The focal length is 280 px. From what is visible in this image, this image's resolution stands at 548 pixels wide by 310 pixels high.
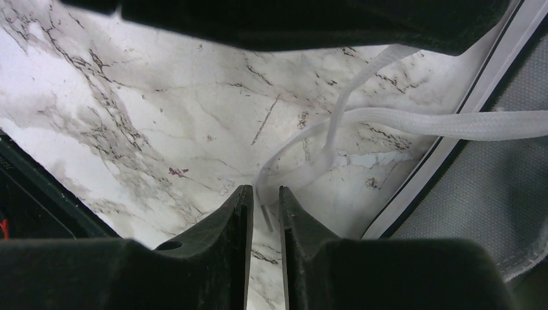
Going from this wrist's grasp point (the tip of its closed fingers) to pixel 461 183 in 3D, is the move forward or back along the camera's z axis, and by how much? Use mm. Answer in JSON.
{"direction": "back", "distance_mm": 26}

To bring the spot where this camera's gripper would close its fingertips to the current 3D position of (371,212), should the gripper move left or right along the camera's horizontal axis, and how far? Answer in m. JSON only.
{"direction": "right", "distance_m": 0.056}

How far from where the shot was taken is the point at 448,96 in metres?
0.13

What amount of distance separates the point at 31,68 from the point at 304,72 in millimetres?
196

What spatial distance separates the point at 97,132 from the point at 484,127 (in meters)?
0.22

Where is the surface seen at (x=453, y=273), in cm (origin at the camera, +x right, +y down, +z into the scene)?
(2.0, 1.3, 3.1)

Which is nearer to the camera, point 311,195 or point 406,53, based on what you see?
point 406,53

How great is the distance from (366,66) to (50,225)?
25.6 cm

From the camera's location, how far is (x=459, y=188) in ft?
0.41

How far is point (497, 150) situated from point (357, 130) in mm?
58

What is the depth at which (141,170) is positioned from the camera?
186mm

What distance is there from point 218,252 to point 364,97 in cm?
10.3

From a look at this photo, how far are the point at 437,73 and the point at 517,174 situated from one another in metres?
0.05

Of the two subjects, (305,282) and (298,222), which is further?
(298,222)

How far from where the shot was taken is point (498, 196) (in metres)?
0.12

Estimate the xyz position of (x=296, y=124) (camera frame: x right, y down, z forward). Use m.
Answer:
(0.011, -0.017, 0.149)

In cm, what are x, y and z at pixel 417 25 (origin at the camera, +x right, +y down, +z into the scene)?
(2.9, -2.7, 5.6)

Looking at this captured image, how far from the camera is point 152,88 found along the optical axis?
0.560 ft

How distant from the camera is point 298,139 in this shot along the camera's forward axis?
0.15m

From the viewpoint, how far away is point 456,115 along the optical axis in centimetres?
11.3

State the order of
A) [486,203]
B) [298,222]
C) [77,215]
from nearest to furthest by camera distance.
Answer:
[298,222], [486,203], [77,215]

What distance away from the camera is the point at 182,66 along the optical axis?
161 mm

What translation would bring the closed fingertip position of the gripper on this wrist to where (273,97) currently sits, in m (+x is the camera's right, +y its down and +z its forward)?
(0.004, -0.050, 0.001)

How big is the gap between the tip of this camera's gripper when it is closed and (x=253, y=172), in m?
0.02

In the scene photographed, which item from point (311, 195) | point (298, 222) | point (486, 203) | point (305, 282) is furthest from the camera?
point (311, 195)

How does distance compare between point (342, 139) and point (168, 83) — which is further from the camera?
point (168, 83)

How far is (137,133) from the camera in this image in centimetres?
18.1
